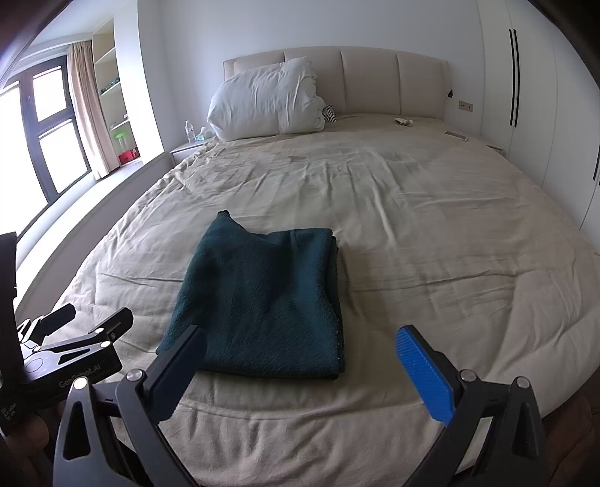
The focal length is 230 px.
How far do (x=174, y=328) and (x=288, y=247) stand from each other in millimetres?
209

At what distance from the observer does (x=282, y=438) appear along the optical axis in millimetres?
185

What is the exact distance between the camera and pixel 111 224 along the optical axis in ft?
3.790

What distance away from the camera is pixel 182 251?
16.88 inches

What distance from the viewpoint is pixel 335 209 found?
489 millimetres

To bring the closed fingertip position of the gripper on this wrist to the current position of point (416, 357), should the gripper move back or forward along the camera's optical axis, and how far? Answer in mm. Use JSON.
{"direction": "back", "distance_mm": 41}

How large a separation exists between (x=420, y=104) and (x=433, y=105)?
0.138m

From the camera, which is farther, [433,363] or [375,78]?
[375,78]

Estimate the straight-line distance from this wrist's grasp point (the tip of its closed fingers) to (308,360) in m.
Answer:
0.108

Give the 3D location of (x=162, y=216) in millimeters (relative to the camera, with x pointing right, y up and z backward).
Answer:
(-389, 125, -559)

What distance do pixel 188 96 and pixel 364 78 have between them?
1.562 meters

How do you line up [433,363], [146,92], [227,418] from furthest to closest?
[146,92] > [227,418] > [433,363]

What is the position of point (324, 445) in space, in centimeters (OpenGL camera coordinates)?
(2.3, -18.6, -17.6)

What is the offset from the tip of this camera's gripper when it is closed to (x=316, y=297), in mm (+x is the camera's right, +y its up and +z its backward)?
(17, -6, -133)

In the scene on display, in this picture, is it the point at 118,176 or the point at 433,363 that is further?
the point at 118,176

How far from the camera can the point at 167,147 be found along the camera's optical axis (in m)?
1.654

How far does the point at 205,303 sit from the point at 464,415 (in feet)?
0.959

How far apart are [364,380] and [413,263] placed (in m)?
0.209

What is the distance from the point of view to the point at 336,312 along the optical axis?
25.2 centimetres

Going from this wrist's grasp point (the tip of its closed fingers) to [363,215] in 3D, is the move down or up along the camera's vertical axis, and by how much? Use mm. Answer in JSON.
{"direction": "up", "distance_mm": 131}

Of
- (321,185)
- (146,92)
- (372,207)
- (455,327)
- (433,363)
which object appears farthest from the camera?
(146,92)

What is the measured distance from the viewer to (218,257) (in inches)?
13.27

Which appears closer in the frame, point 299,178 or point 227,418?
point 227,418

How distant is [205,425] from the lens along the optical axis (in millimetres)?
195

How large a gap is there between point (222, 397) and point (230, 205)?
0.451 meters

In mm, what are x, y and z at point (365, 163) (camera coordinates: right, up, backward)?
(211, 319, -690)

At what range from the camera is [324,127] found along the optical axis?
118.9 centimetres
